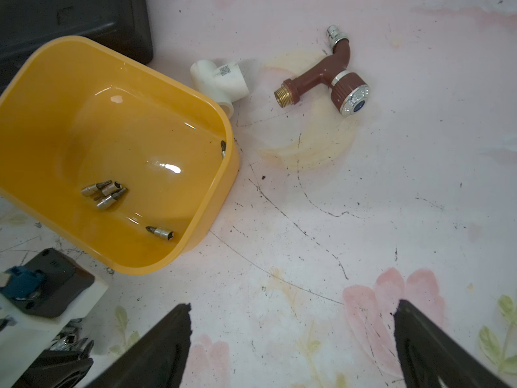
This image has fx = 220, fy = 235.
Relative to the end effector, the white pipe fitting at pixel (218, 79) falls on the left.
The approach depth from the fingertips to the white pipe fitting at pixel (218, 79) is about 8.0 in.
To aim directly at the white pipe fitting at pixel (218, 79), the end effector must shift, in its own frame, up.
